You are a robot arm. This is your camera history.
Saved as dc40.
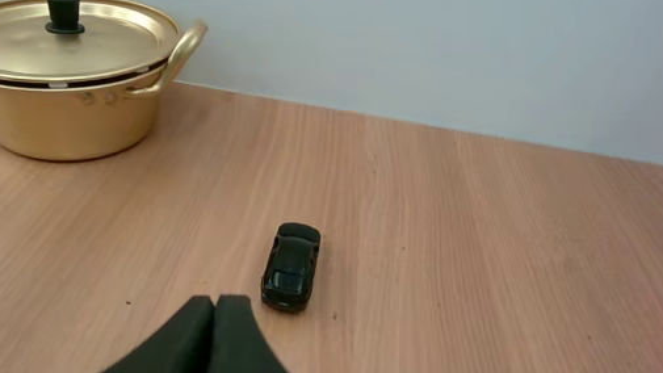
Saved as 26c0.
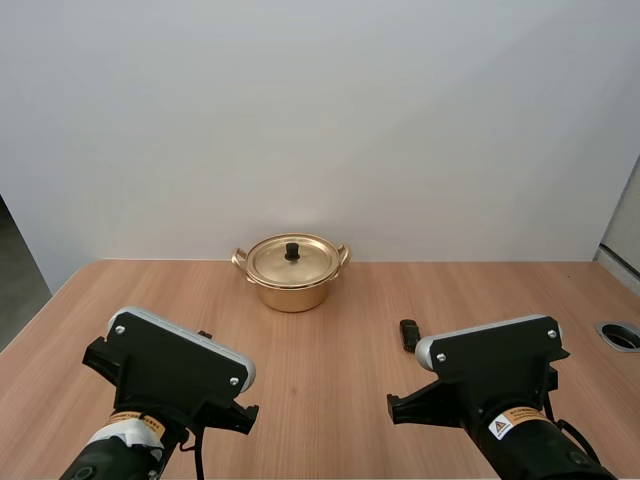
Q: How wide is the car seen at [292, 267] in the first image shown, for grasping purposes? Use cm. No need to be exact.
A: 3 centimeters.
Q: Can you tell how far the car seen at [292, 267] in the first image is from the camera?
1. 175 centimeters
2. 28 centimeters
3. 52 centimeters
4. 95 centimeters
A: 2
